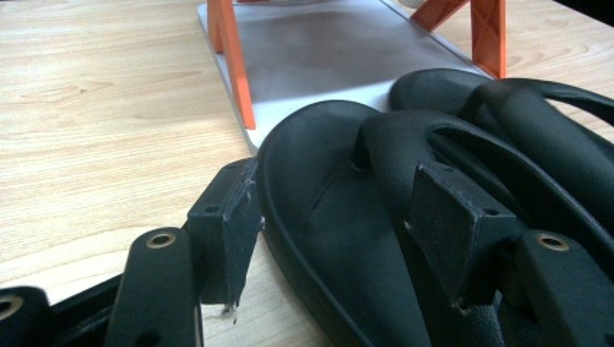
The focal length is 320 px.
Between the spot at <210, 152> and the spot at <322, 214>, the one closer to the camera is the spot at <322, 214>.
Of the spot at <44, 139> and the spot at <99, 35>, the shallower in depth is the spot at <44, 139>.
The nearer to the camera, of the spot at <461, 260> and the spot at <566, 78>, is the spot at <461, 260>.
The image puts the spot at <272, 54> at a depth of 29.4 centimeters.
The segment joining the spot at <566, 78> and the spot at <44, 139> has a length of 47.6 centimeters.
